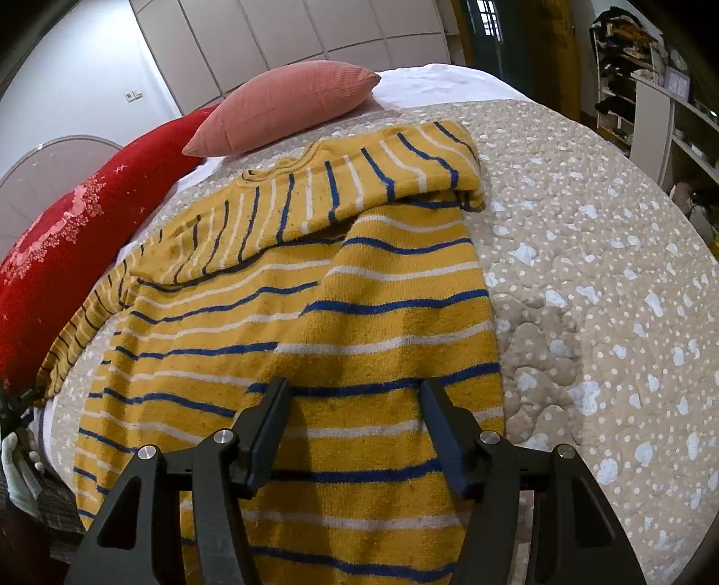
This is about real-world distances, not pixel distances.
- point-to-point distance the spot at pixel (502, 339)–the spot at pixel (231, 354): 15cm
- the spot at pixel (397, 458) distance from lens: 10cm
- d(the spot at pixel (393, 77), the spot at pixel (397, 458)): 109cm
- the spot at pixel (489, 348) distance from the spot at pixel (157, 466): 14cm
